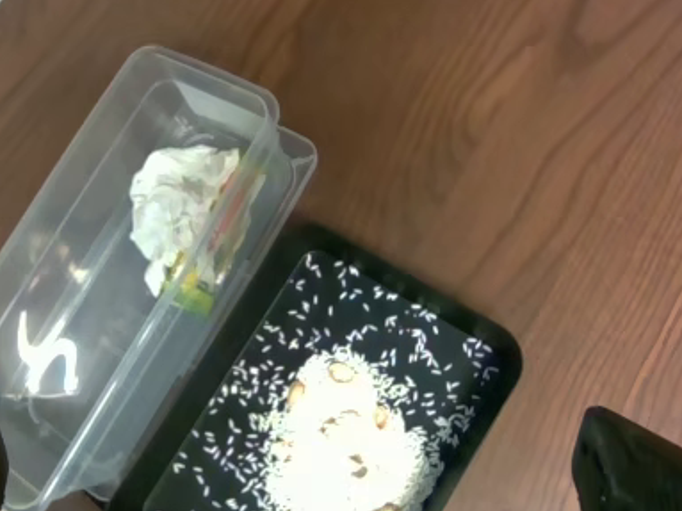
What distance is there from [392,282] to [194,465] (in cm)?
20.2

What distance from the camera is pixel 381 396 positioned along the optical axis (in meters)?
0.418

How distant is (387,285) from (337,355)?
64mm

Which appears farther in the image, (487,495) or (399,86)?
(399,86)

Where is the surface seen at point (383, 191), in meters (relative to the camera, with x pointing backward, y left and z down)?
(-0.463, -0.032, -0.051)

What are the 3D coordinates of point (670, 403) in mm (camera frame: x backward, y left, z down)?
(-393, -209, 94)

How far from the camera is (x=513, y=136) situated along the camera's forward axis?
459 millimetres

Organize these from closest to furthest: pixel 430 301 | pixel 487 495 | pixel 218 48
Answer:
pixel 487 495 → pixel 430 301 → pixel 218 48

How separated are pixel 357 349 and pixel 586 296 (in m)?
0.163

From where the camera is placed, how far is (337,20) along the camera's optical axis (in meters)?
0.515

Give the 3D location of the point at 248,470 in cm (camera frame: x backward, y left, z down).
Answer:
(-41.7, 6.8, 15.7)

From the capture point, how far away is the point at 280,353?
0.438 metres

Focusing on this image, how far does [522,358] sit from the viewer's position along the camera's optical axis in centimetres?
41.0

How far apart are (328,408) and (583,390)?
0.171 m

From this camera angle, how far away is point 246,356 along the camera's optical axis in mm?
441

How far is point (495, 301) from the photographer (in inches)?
16.79

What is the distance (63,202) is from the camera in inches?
16.31

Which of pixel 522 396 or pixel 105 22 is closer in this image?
pixel 522 396

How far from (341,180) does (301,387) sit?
0.166 meters

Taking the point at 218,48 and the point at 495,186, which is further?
the point at 218,48

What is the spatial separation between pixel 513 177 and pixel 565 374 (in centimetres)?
14.7

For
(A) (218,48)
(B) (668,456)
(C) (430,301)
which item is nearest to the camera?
(B) (668,456)

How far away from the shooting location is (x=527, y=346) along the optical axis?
41.5 cm
